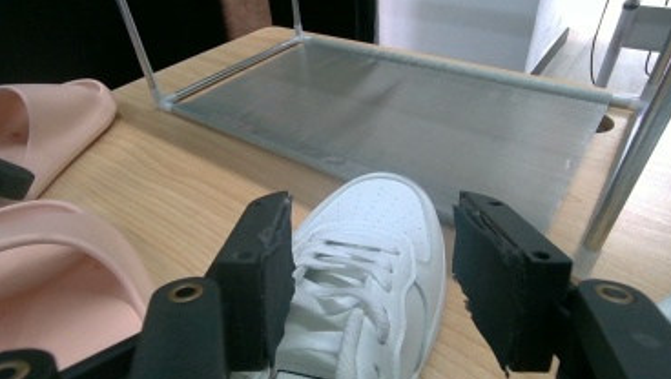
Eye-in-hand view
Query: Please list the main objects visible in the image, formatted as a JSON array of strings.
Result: ["white lace-up shoe", "pink slippers", "rack with metal poles and a grey fabric shelf", "black gripper fingers", "wooden surface"]
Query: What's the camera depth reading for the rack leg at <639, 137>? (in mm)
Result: ~189 mm
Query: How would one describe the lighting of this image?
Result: Fairly bright, with a dark area in the background.
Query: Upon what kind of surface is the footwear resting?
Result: The footwear is resting on a light brown surface with a wood-grain appearance.
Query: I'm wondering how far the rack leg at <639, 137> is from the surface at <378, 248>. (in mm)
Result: ~137 mm
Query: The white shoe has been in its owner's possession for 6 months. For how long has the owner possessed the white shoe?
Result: 6 months
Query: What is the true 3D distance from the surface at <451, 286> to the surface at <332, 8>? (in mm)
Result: ~1595 mm
